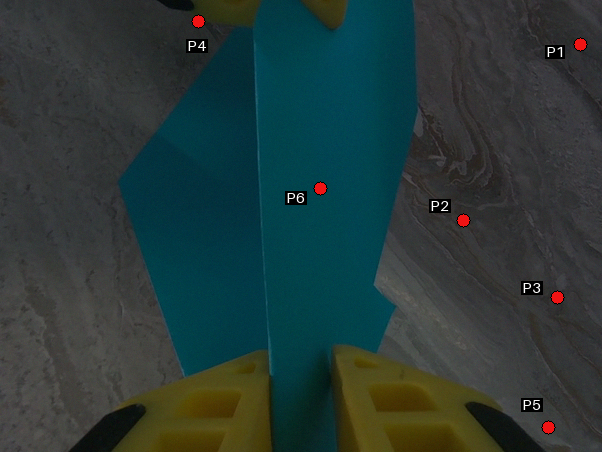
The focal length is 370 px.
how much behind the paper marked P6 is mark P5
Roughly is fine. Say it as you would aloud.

Three centimetres.

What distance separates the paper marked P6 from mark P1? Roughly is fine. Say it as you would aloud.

Twenty-seven centimetres.

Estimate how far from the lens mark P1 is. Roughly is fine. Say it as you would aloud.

Twenty-six centimetres.

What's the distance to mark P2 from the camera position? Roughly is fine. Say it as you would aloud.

Sixteen centimetres.

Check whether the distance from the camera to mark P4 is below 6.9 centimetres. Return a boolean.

False

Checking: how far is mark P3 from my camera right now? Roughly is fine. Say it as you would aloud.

Sixteen centimetres.

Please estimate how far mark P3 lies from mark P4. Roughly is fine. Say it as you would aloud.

Twenty centimetres.

